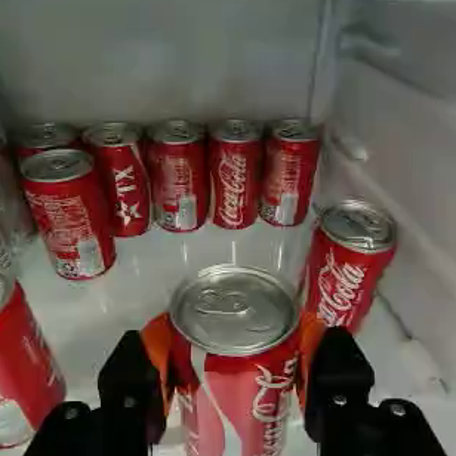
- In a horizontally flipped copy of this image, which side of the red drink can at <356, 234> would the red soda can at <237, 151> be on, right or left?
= right
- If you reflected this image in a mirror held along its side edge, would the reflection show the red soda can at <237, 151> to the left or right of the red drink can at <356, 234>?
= right
